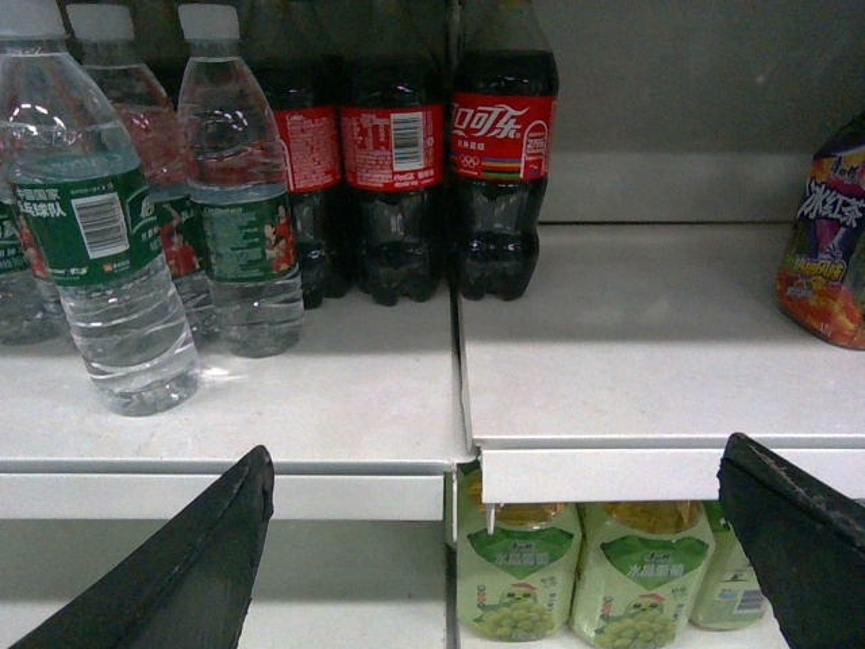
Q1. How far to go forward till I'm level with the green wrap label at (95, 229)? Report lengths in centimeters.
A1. 18.5

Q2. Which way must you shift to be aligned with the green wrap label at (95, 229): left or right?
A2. left

